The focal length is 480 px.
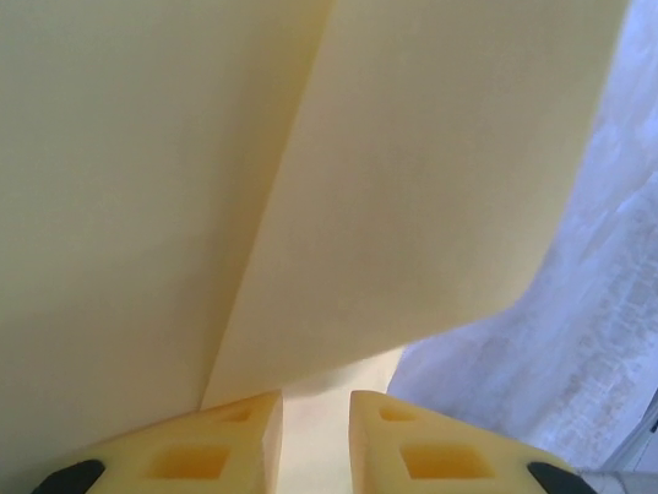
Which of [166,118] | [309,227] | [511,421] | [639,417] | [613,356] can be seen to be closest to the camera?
[166,118]

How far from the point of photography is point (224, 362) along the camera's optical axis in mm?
79

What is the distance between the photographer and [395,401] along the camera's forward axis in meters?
0.084

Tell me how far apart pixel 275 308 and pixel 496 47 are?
6.4 cm

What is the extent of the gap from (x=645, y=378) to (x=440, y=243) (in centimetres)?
38.3

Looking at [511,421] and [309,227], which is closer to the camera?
[309,227]

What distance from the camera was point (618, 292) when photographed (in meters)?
0.230

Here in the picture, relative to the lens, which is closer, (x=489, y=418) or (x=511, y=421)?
(x=489, y=418)

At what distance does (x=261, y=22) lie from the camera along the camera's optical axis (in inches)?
2.35

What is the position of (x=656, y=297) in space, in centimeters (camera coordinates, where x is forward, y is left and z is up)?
(29.0, -19.3, -3.0)

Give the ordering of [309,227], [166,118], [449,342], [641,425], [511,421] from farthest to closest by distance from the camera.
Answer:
1. [641,425]
2. [511,421]
3. [449,342]
4. [309,227]
5. [166,118]

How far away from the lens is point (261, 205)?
71 millimetres

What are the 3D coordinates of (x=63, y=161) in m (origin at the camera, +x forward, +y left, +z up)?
(0.051, 0.029, 0.009)

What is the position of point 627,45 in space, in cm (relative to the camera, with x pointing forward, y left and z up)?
(13.2, -8.1, 5.5)

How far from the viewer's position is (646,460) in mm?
615

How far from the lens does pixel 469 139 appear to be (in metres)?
0.098

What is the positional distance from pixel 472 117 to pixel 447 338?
62 millimetres

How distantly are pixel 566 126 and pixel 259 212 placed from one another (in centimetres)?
9.3

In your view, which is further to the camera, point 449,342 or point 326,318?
point 449,342

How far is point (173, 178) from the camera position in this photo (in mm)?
61

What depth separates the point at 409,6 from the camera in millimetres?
74

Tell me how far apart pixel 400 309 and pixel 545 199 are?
0.192 ft

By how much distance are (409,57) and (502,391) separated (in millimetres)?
140
